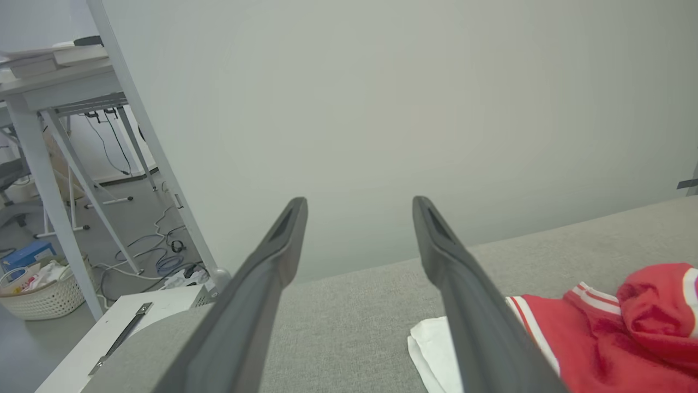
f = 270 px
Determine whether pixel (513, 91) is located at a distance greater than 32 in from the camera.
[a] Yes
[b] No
b
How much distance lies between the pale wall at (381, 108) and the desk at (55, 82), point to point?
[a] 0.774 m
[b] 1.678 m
a
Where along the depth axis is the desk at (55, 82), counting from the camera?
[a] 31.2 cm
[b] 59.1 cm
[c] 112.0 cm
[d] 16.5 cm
b
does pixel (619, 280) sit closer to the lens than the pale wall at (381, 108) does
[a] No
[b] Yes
b
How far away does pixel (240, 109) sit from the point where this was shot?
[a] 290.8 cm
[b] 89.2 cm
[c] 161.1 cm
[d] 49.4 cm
d
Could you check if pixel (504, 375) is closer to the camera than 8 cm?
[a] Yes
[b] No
a
